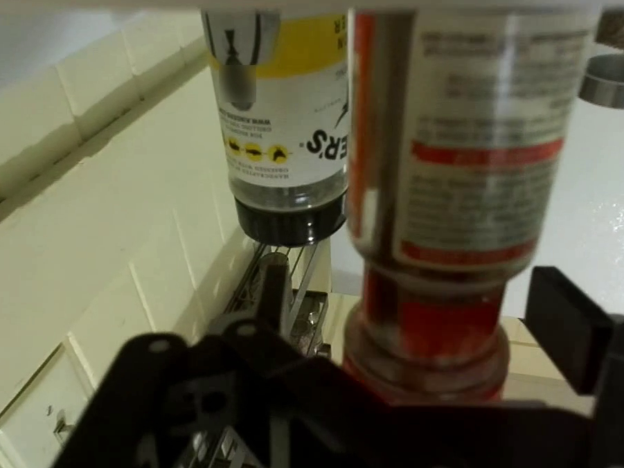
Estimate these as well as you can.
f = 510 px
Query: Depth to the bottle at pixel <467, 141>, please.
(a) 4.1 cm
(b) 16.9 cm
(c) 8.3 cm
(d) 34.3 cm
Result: c
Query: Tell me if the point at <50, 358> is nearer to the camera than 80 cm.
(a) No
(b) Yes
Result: b
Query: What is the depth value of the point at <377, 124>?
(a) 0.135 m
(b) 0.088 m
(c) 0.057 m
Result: b
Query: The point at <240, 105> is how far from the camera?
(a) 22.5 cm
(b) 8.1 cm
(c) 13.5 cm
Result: a
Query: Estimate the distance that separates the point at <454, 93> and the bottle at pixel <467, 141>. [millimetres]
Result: 9 mm
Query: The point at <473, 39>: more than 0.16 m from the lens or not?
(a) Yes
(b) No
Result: b
